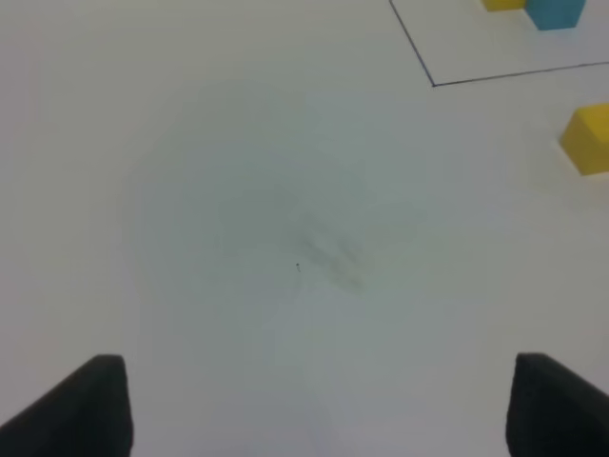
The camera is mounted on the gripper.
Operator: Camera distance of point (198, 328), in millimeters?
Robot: About 370 mm
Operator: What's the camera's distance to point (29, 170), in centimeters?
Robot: About 45.0 cm
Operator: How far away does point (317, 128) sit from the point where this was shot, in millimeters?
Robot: About 472 mm
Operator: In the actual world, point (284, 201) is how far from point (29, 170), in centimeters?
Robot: About 20.0 cm
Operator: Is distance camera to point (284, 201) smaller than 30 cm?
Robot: No
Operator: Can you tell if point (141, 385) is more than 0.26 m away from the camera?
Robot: Yes
